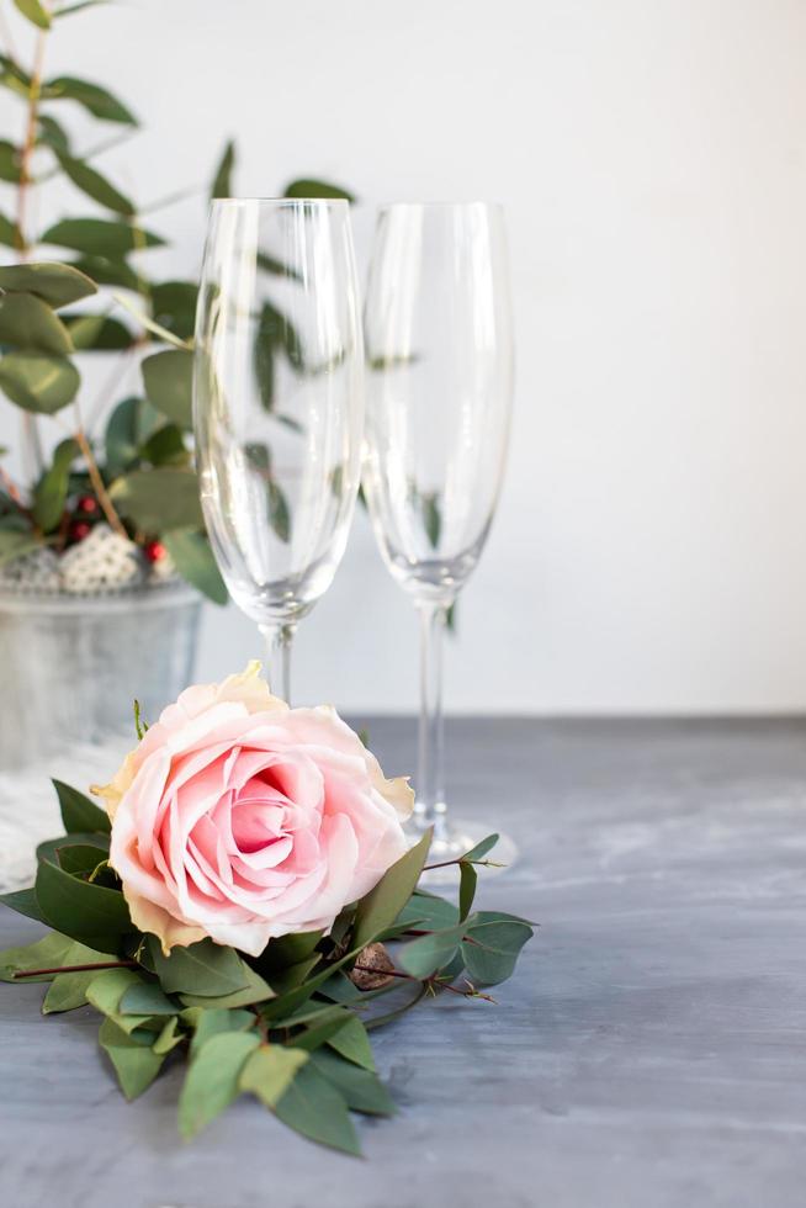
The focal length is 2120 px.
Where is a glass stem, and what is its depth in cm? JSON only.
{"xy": [431, 724], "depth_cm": 78.8}
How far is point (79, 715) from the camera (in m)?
0.830
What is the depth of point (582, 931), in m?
0.704
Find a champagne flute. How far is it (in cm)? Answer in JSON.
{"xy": [438, 435], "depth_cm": 73.7}
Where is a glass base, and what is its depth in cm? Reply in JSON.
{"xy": [457, 847], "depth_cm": 77.2}
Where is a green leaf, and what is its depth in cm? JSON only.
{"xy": [390, 894], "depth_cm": 62.8}
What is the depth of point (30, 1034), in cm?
63.0
